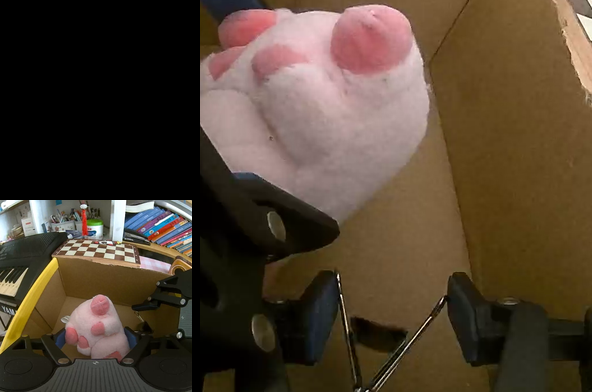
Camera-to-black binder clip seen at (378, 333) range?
The camera is 19.3 centimetres from the black binder clip seen at (378, 333).
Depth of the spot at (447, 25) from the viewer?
That's 24.0 centimetres.
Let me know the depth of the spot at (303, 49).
Around 11.3 centimetres.
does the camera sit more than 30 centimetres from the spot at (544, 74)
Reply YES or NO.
NO
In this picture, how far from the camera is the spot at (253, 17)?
Its depth is about 13.3 centimetres.
